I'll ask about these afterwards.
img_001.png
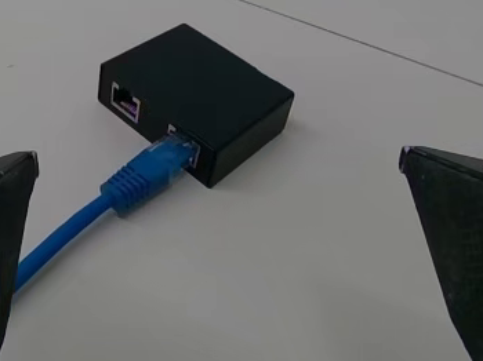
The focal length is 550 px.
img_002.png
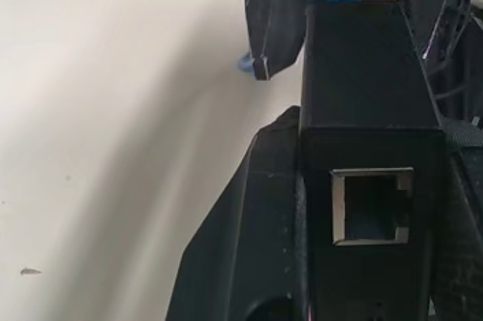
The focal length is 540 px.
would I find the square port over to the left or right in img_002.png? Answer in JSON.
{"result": "right"}
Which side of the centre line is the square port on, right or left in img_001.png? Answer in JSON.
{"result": "left"}
